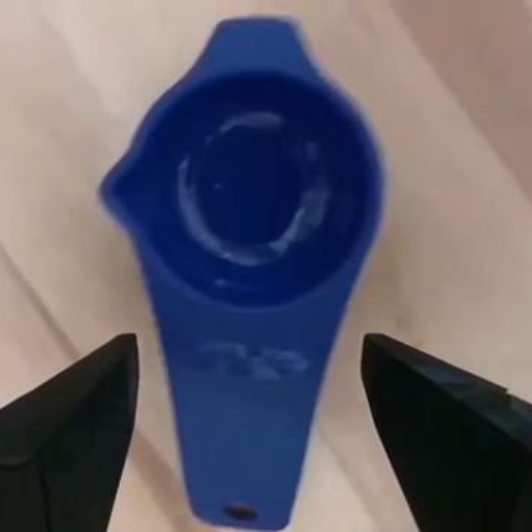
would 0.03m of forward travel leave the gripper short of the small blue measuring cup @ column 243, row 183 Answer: No.
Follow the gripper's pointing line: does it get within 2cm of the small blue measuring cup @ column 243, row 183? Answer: No.
